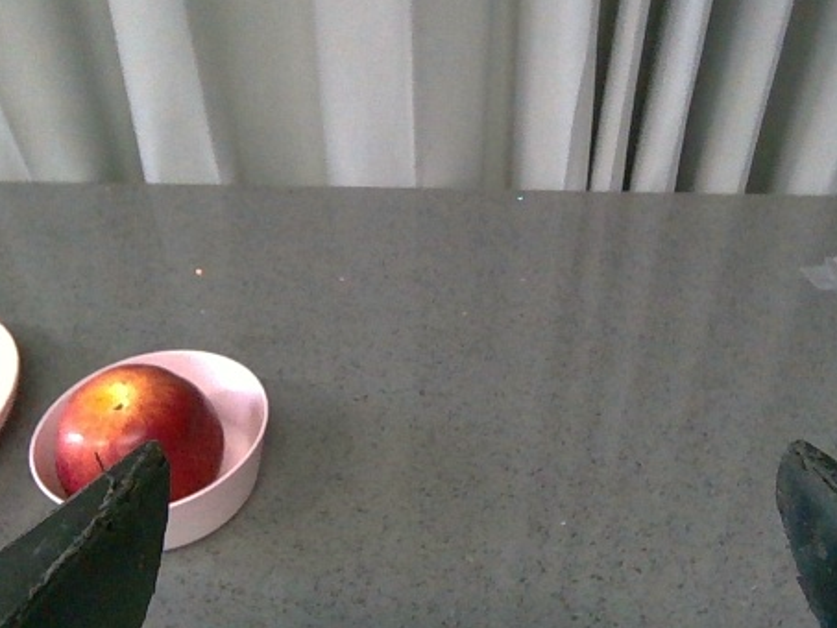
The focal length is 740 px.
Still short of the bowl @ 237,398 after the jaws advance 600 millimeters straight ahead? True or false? false
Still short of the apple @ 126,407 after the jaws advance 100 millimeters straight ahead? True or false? true
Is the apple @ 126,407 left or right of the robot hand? left
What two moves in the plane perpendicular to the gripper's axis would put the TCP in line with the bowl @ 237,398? left: 111 millimeters, down: 196 millimeters
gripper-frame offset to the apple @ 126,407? left: 147 millimeters, down: 155 millimeters, forward: 205 millimeters
